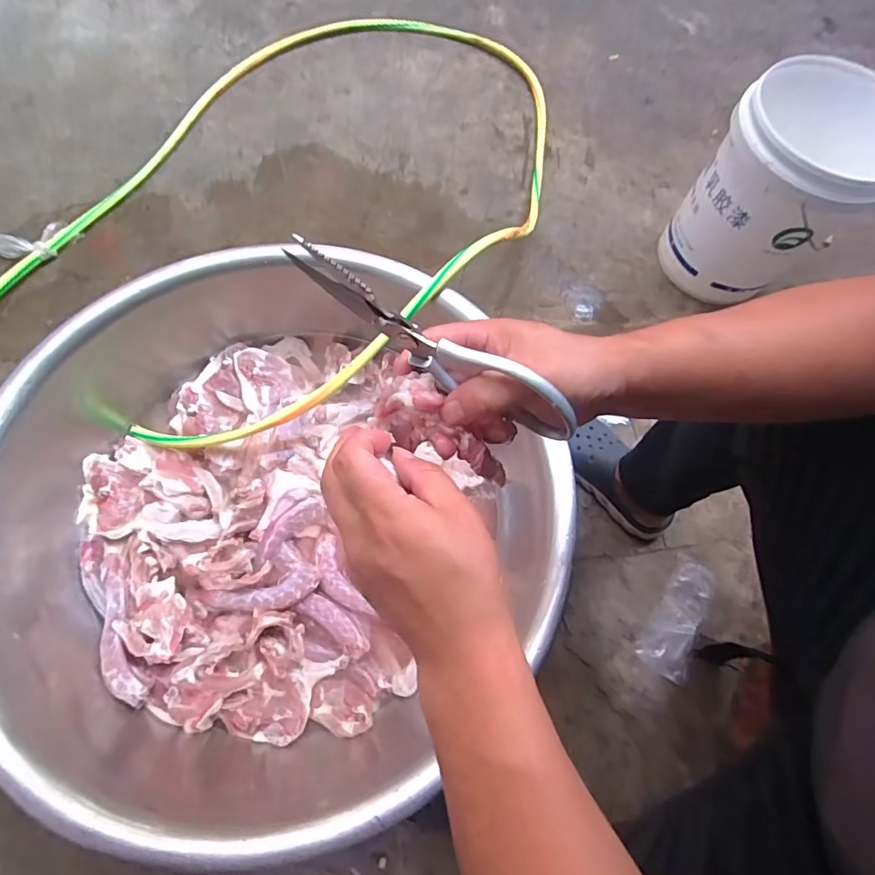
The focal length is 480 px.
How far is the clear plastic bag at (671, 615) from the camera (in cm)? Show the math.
Edge pixels: (695, 561), (657, 675)
Physical size ≈ 19.7 cm
Size in pixels = √((695 − 657)² + (675 − 561)²) = 120 px
Depth = focal length × physical size / size in pixels = 480 × 19.7 / 120 = 78.8 cm
